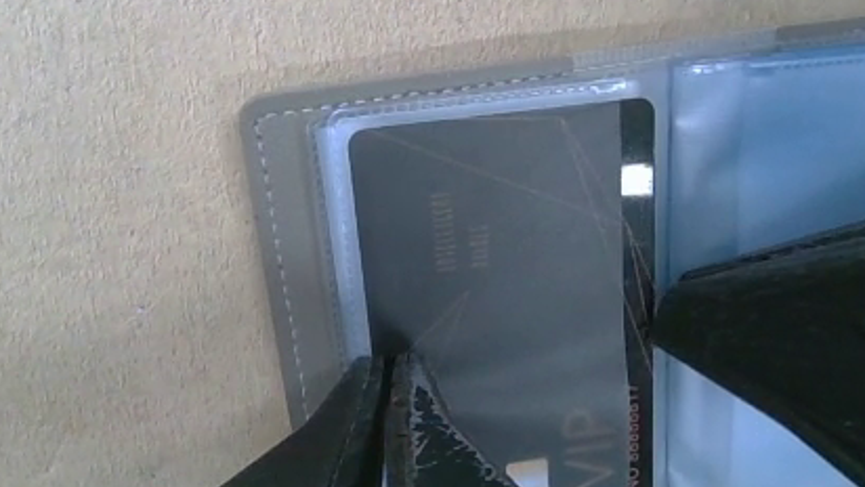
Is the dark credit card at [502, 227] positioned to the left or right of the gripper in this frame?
right
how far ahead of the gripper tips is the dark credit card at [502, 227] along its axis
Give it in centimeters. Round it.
roughly 2 centimeters
